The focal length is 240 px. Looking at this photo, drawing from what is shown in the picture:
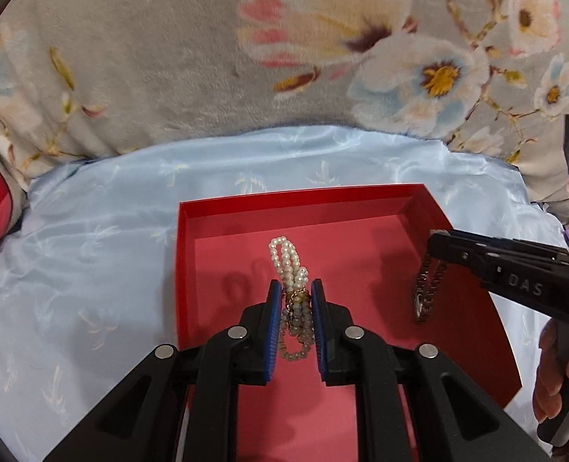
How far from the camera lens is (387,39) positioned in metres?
0.19

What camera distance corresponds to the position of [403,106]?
0.902 feet

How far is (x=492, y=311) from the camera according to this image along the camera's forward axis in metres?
0.14

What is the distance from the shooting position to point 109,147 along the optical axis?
25.7 centimetres

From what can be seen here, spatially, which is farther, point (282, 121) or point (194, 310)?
point (282, 121)

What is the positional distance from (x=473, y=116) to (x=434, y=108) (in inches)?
3.69

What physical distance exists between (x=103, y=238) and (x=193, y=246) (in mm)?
105

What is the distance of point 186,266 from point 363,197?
16.8 cm

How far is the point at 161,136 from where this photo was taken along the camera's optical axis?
0.890 feet

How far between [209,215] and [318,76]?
0.20 metres

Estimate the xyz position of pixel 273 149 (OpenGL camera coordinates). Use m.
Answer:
(-0.014, 0.098, -0.280)

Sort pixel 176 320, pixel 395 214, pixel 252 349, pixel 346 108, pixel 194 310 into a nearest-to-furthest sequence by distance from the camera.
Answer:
pixel 252 349
pixel 176 320
pixel 194 310
pixel 395 214
pixel 346 108

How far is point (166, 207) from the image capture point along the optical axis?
0.23 metres

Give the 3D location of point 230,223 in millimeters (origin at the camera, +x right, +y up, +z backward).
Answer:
(-47, 6, -206)

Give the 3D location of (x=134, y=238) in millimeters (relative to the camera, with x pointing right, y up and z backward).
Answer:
(-148, -8, -207)

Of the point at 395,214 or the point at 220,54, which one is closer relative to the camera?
the point at 220,54

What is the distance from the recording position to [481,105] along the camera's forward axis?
0.25 m

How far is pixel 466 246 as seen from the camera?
4.86 inches

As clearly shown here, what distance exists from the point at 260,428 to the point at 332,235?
0.602 ft

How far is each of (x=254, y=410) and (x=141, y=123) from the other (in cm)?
32.5

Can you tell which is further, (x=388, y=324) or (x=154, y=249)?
(x=154, y=249)

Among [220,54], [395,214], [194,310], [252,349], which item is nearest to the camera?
[252,349]

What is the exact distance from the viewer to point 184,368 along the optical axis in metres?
0.06
